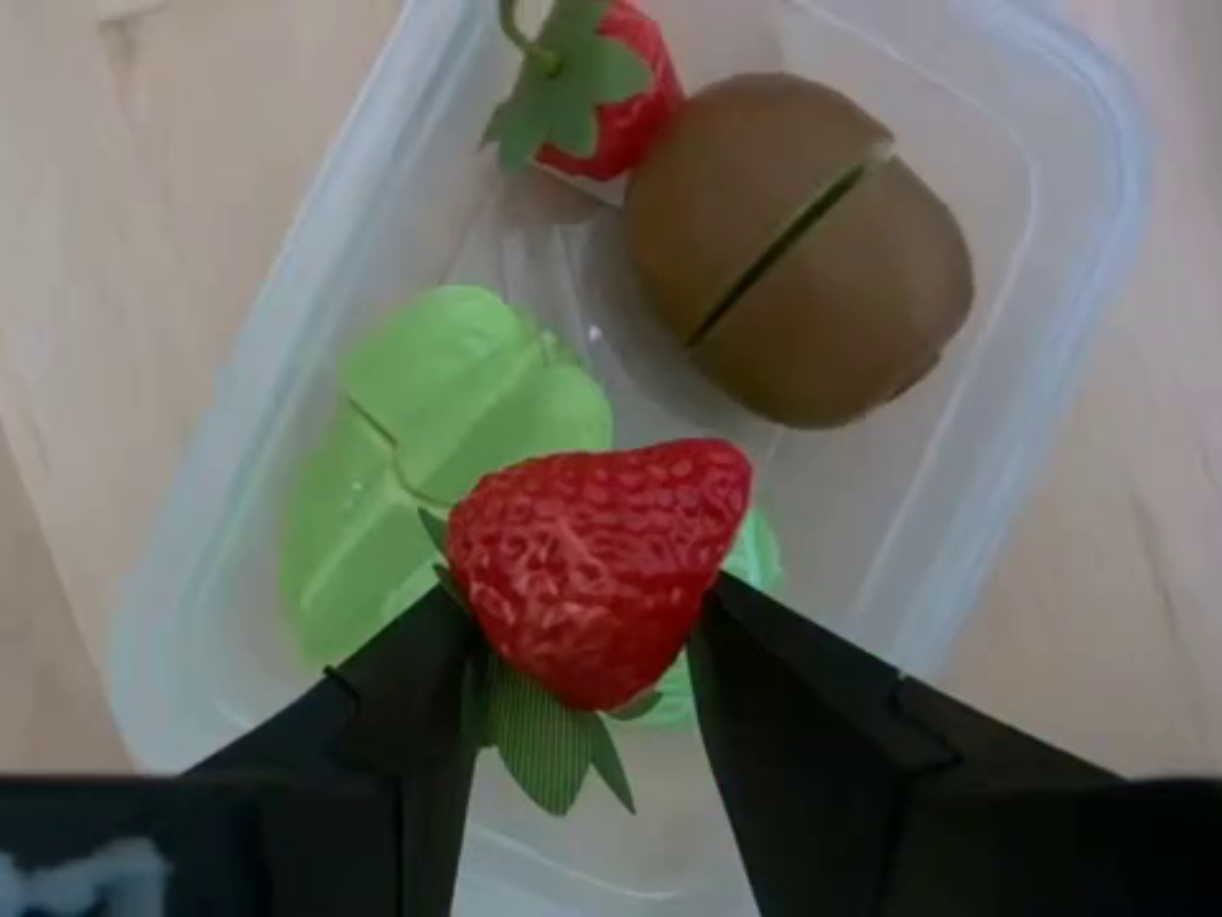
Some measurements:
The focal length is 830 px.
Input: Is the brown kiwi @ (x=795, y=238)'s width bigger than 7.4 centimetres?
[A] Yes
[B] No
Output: [B] No
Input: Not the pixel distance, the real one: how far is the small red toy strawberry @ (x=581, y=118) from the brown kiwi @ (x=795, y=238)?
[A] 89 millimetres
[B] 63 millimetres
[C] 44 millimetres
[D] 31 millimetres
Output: [C] 44 millimetres
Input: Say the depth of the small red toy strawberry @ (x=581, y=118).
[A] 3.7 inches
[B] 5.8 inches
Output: [B] 5.8 inches
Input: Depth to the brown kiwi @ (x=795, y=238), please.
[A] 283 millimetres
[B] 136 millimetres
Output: [B] 136 millimetres
